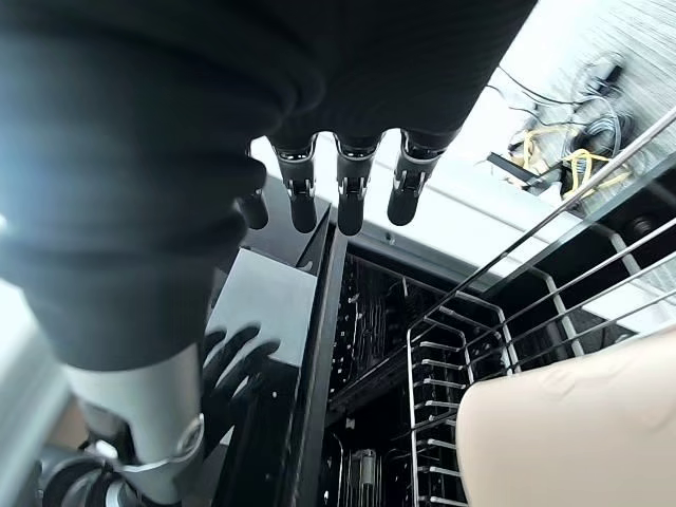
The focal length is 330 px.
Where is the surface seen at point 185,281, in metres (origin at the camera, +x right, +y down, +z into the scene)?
(-0.027, 0.002, 0.065)

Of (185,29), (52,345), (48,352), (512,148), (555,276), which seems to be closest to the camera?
(185,29)

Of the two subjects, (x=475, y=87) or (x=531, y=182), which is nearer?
(x=475, y=87)

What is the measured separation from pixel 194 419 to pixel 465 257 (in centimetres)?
34.3

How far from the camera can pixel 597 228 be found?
0.23 meters

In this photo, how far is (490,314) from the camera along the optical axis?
318 mm

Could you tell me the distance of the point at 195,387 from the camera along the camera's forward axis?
87 millimetres

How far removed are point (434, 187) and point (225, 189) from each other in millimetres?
558

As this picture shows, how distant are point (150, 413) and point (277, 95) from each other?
0.08 metres

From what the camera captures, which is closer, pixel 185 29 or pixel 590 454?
pixel 185 29

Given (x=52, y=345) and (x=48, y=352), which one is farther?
(x=48, y=352)

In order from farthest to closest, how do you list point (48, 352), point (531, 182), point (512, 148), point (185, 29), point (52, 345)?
point (512, 148) → point (531, 182) → point (48, 352) → point (52, 345) → point (185, 29)

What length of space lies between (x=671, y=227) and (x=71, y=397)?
416mm

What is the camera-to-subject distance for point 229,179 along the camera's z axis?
0.06 meters

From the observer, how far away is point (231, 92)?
5.3 cm

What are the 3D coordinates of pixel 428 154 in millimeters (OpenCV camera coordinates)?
(43, -46, 134)

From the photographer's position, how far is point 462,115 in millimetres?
87

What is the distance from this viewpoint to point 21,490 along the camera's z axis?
20.5cm

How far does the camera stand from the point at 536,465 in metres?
0.14

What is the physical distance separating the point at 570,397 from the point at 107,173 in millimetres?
177

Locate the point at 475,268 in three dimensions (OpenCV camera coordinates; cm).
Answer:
(16.9, 0.0, 36.7)

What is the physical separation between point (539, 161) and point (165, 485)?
3.861ft

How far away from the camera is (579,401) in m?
0.14
